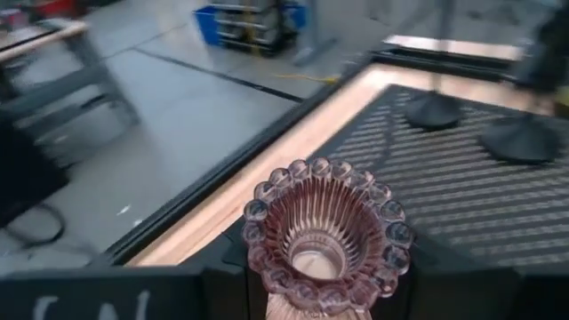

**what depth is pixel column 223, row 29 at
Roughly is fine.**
roughly 3.4 meters

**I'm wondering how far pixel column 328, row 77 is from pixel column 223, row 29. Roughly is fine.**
roughly 1.6 meters

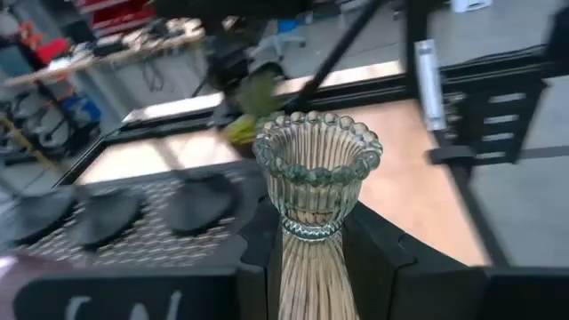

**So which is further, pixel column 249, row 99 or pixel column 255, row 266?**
pixel column 249, row 99

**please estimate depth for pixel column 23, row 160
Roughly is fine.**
roughly 2.8 meters

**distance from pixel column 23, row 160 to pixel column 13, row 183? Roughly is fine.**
roughly 0.4 meters

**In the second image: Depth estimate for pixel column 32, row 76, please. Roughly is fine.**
roughly 2.1 meters

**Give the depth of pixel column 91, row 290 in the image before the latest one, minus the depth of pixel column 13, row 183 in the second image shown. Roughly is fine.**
-2.5 meters

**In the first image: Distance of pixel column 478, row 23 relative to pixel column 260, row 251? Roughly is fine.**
roughly 3.7 meters

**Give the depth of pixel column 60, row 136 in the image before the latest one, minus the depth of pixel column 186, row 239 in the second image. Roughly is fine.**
2.3 meters

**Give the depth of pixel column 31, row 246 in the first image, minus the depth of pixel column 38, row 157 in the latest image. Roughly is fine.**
-1.1 meters

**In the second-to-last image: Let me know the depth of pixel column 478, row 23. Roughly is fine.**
roughly 2.9 meters

